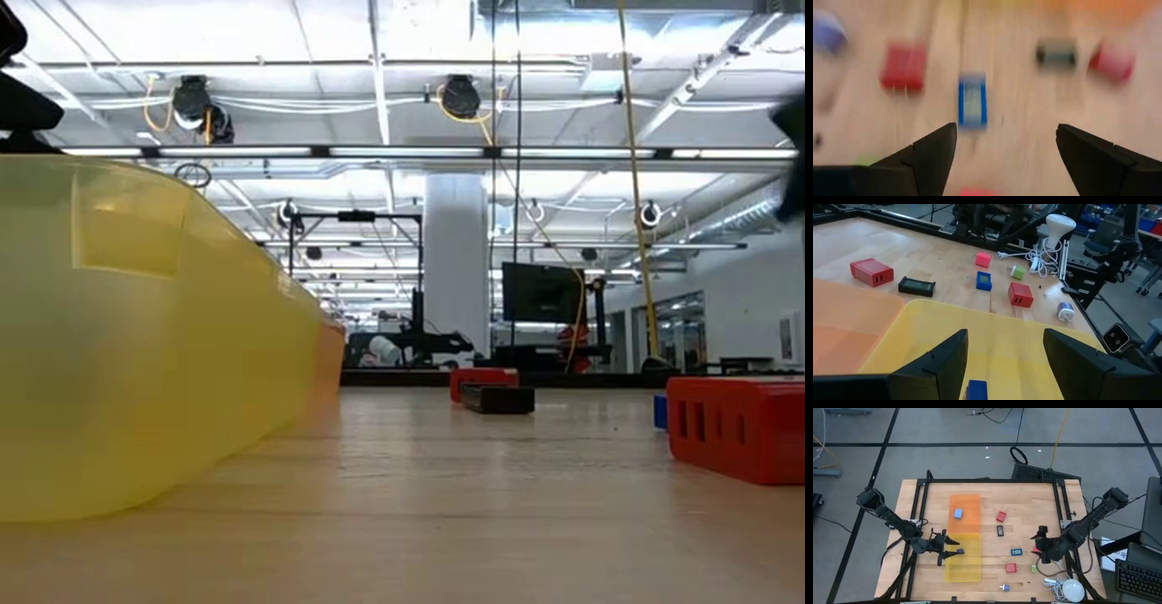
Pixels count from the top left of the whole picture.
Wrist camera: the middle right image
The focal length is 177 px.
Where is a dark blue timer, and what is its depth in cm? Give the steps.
Location: (977, 389)
Edges: (966, 389), (987, 389)
Span in pixels = 987 - 966 = 21 px
True span ≈ 1.7 cm
Distance from the camera = focal length * true span / span in pixels = 177 * 1.7 / 21 = 14.3 cm
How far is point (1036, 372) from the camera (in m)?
0.254
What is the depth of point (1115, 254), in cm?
65.1
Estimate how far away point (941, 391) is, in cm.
6.5
